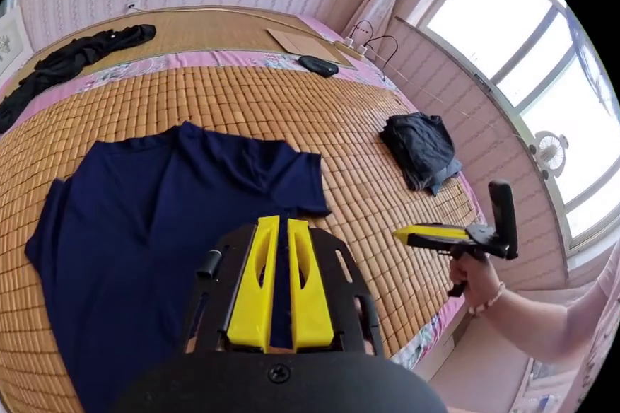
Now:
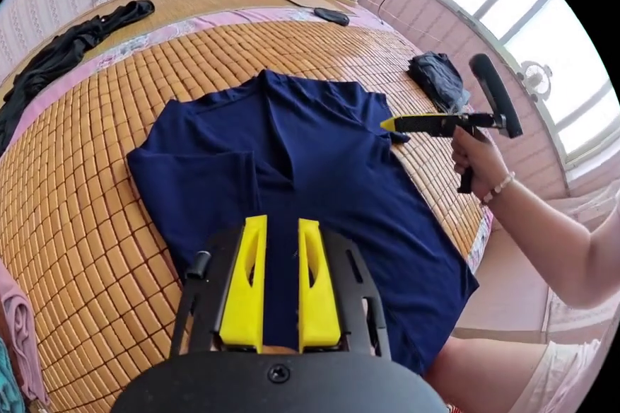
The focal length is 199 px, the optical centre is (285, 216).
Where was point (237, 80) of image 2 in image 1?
[164, 130]
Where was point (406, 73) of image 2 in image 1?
[379, 134]
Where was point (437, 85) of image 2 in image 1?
[413, 151]
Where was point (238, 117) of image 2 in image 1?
[142, 167]
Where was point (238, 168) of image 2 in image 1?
[117, 215]
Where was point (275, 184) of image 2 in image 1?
[137, 235]
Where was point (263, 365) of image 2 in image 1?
on the gripper
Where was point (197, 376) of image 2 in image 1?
on the gripper
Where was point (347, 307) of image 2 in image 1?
on the gripper
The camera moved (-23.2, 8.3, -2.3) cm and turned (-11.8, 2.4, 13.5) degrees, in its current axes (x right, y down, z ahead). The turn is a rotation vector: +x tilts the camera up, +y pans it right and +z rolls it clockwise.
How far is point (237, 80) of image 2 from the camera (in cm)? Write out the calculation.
Same point in image 1: (164, 130)
Lens distortion: too large to triangulate
Estimated depth ≈ 34.2 cm
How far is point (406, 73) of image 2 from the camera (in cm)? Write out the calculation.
Same point in image 1: (379, 134)
Lens distortion: too large to triangulate
Estimated depth ≈ 55.2 cm
